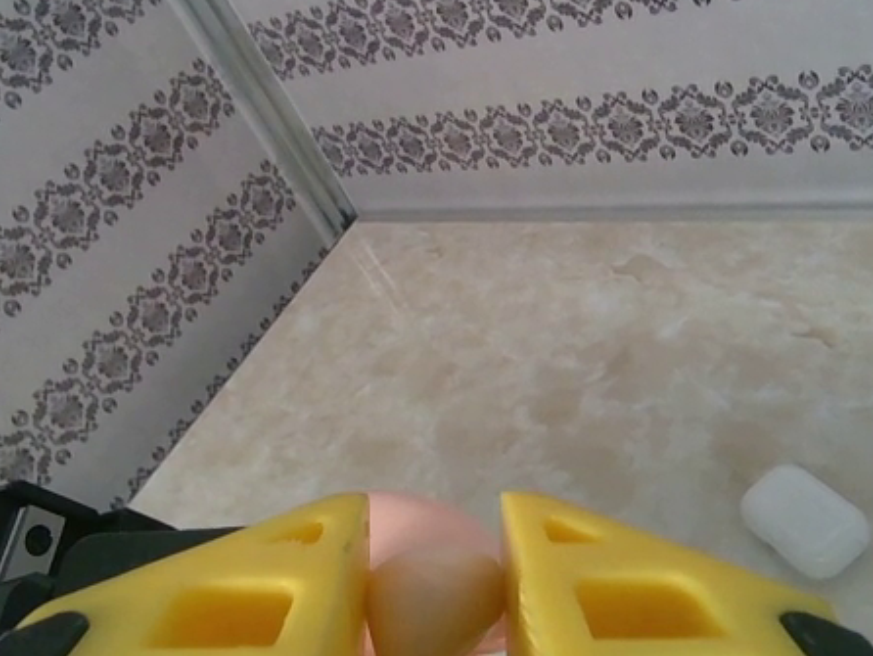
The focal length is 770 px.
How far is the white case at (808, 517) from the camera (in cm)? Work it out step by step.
True size ≈ 4.4 cm
Endpoints: (777, 553), (833, 490)
Size in the image = √((833 - 777)² + (553 - 490)²) = 84 px
Distance = focal length × true size / size in the image = 770 × 4.4 / 84 = 40.3 cm
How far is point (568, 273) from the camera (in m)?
0.66
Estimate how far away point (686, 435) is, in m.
0.48
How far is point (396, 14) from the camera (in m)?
0.70
